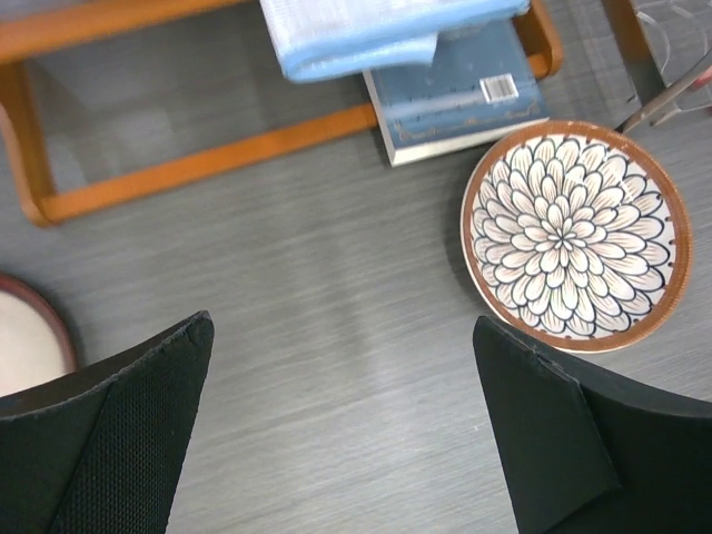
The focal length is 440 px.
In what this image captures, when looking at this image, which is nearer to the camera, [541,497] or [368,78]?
[541,497]

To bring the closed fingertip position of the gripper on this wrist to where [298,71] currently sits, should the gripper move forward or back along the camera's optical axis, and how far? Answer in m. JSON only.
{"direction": "forward", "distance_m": 0.100}

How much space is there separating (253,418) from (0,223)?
0.933 ft

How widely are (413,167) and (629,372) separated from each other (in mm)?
271

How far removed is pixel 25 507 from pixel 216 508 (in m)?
0.338

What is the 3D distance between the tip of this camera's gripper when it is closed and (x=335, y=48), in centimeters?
17.5

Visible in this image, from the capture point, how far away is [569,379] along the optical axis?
0.089 meters

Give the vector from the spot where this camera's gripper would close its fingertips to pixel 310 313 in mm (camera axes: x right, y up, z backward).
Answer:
(-37, -20, -236)

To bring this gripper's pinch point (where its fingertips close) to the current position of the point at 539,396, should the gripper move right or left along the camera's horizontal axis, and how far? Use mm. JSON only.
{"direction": "right", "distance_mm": 46}

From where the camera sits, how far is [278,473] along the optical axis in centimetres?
36.2

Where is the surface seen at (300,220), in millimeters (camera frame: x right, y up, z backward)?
(-51, 44, -398)

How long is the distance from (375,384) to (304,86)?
0.287 metres

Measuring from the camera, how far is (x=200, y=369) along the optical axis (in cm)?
13.8

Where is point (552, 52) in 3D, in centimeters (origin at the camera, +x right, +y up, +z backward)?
(18.0, 19.9, -39.8)

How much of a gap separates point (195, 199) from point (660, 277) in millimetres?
422

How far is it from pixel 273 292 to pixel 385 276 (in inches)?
3.97

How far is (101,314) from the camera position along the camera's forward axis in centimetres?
37.5

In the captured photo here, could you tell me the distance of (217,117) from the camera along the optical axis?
0.410 meters

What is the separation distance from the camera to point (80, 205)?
0.370 meters

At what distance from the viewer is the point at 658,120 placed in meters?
0.371

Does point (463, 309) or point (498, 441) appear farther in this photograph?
point (463, 309)

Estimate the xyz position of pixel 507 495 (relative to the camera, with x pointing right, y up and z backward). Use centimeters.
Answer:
(12.8, -19.2, -36.8)

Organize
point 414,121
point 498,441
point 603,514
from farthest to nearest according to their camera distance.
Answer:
point 414,121 > point 498,441 > point 603,514

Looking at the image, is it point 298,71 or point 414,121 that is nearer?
point 298,71

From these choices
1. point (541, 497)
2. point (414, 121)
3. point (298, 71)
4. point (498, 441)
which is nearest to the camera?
point (541, 497)

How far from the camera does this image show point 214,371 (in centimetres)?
37.3

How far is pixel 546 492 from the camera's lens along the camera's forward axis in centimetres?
9.9
